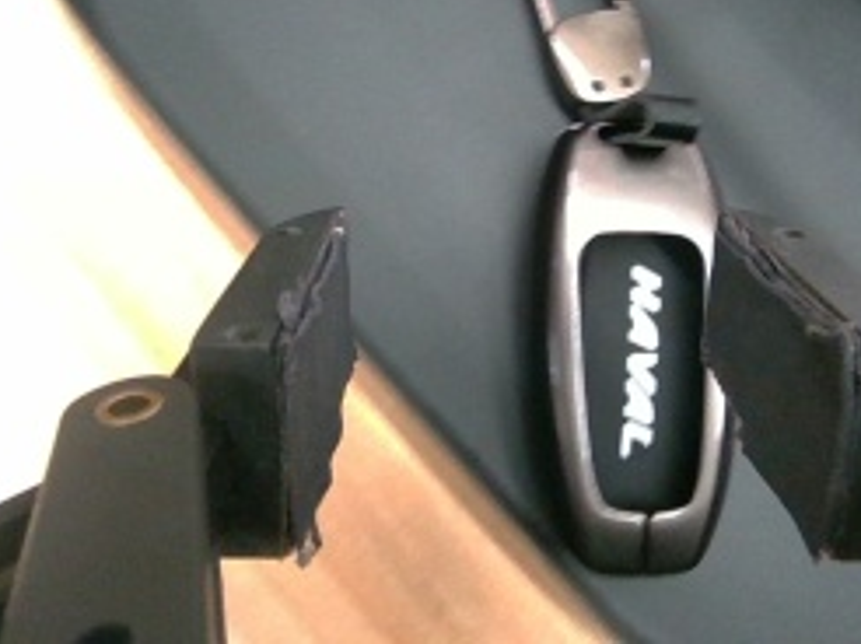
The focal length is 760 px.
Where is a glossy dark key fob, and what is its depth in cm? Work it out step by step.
Position in the image: (642, 425)
Opposite edges: (622, 148), (653, 571)
Apparent size = sqrt((653 - 622)^2 + (571 - 148)^2) = 424 px
Actual size ≈ 8.2 cm
Depth = focal length * actual size / apparent size = 760 * 8.2 / 424 = 14.7 cm
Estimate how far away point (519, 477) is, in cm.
15.8
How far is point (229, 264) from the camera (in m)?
0.16
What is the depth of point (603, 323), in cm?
15.0
